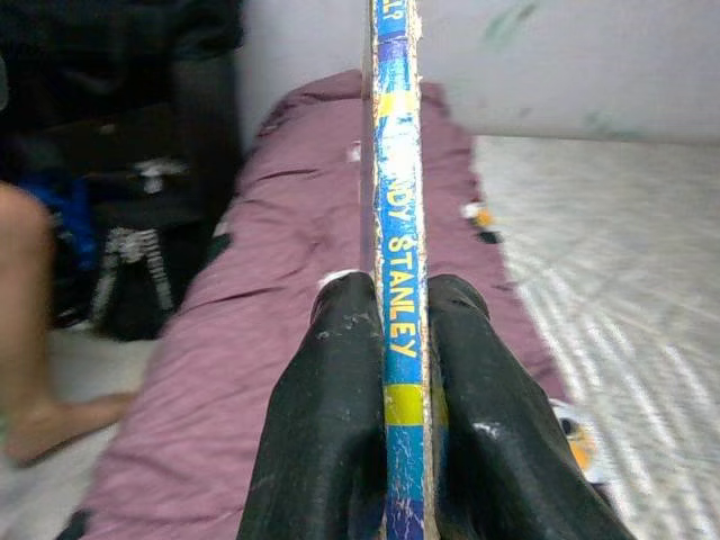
Seen from the camera, the spot at pixel <596, 403> lies at a depth of 0.527 m.
The range offset of the spot at pixel <125, 188> beyond the spot at pixel <393, 370> is 0.937 m.
Between the spot at pixel <117, 160> and the spot at pixel <524, 26>, the object deeper in the scene is the spot at pixel <524, 26>.
The actual distance between the spot at pixel <596, 403> and the spot at pixel <430, 352> is close to 0.544 m.
Of the spot at pixel <430, 352> and the spot at pixel <603, 434>, the lower depth value goes to the spot at pixel <430, 352>.
